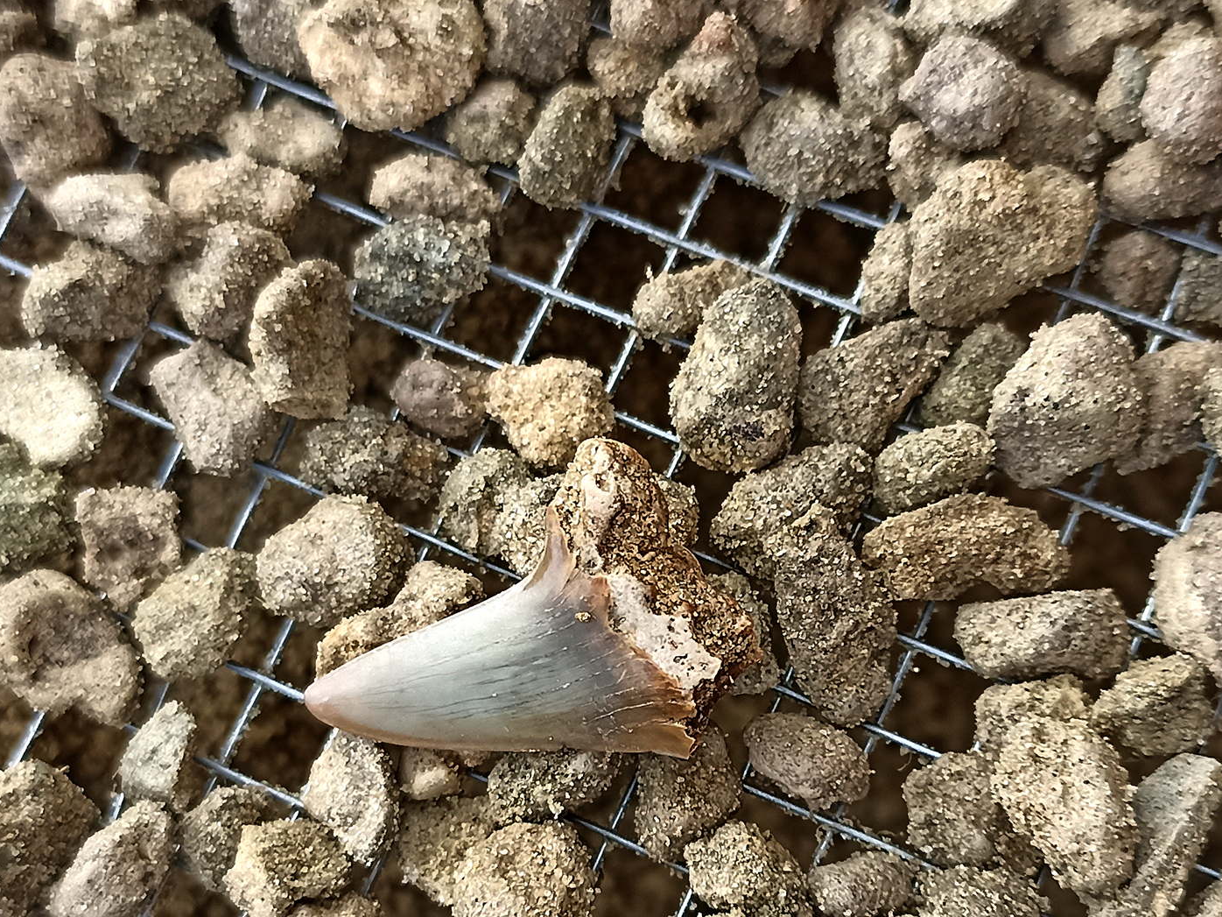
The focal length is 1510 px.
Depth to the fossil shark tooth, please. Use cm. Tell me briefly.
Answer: The fossil shark tooth sits about 10.4 centimetres away.
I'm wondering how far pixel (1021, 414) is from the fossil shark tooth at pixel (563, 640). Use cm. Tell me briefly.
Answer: ~3.6 centimetres
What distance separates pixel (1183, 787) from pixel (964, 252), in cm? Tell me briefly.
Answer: Estimated: 4.0 centimetres.
